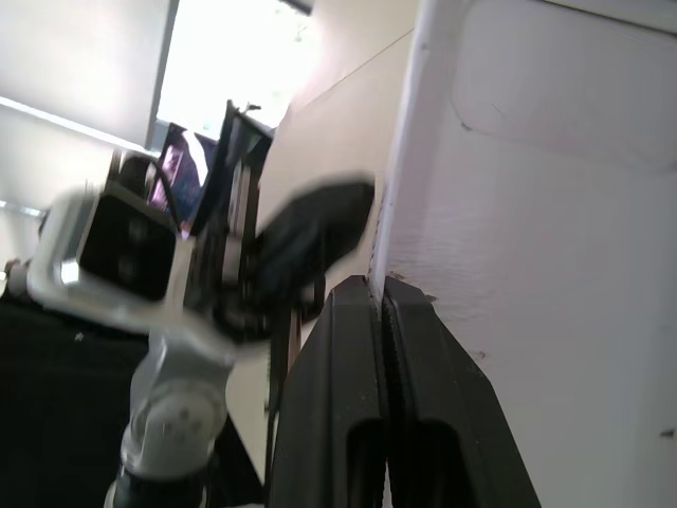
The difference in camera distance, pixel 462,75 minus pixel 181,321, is -0.06m.
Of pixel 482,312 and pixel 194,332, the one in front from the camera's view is pixel 482,312.
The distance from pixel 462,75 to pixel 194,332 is 0.14m.
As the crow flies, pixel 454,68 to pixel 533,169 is 0.04m.
